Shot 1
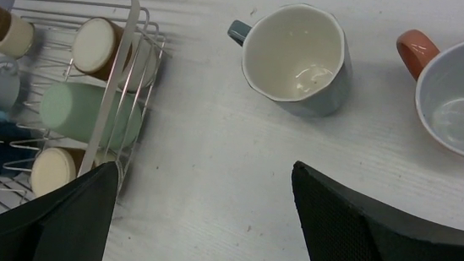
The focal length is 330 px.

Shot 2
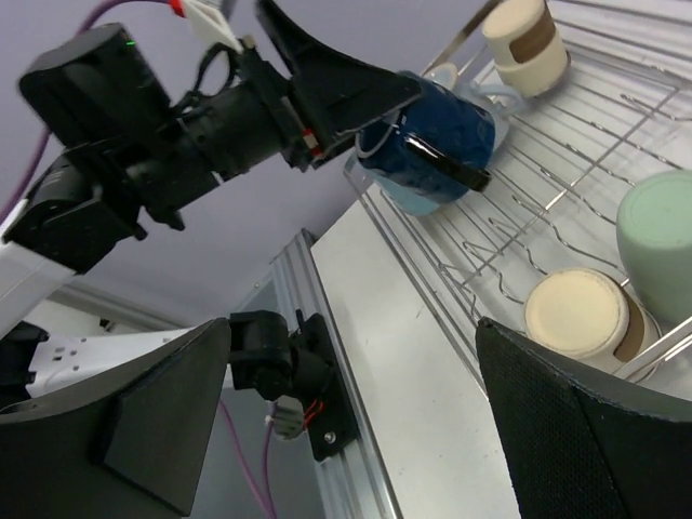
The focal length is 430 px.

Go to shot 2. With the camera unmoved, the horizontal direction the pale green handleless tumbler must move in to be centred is left.
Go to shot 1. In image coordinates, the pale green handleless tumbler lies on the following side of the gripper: left.
